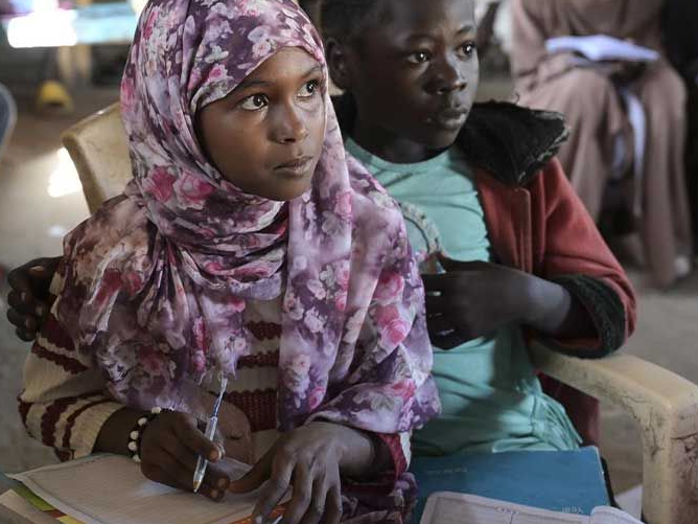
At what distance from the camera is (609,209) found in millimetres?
4723

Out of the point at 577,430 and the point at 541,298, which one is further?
the point at 577,430

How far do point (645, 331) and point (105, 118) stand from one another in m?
2.60

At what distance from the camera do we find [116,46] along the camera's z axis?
7068mm

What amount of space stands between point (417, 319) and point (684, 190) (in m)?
3.30

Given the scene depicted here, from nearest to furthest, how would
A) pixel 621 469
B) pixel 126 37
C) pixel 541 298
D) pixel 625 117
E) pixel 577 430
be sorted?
pixel 541 298
pixel 577 430
pixel 621 469
pixel 625 117
pixel 126 37

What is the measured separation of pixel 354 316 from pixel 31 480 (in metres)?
0.45

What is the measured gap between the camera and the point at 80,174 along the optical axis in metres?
1.98

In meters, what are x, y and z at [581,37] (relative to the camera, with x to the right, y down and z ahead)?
(0.95, -0.92, 4.76)

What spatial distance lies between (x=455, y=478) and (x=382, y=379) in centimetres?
28

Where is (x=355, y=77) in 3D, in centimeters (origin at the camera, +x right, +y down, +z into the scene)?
(1, -31, 195)

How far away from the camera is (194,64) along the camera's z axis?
1457mm

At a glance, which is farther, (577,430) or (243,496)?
(577,430)

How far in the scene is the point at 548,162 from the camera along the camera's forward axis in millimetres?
1959

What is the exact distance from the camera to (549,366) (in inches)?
77.9

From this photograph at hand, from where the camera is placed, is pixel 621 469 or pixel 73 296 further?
pixel 621 469

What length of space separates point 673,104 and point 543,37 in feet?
1.99

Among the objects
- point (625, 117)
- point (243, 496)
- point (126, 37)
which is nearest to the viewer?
point (243, 496)

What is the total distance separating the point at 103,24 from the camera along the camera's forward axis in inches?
246

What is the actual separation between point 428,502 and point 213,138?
0.59 m

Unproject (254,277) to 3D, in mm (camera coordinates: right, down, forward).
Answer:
(-123, 20, 1547)

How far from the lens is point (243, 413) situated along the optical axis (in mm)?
1604

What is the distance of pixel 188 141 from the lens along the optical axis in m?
1.48
